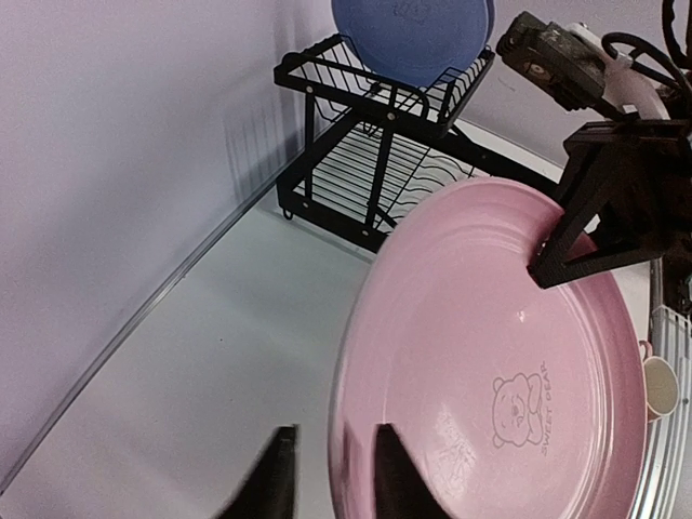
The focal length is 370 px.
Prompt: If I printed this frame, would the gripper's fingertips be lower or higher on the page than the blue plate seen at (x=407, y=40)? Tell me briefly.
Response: The gripper's fingertips are lower in the frame.

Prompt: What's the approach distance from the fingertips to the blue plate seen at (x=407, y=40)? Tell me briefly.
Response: The blue plate seen at (x=407, y=40) is 407 millimeters ahead.

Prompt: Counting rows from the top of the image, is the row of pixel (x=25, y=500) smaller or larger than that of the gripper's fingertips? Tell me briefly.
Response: The row number is larger for pixel (x=25, y=500).

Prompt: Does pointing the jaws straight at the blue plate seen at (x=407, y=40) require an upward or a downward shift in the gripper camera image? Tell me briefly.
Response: The answer is up.

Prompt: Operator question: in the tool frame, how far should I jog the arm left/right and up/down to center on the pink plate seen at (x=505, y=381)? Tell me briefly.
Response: Move the gripper 72 millimeters right and 20 millimeters down.

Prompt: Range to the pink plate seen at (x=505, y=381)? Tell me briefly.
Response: Its depth is about 139 millimeters.

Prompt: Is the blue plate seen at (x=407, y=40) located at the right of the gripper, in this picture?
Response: yes

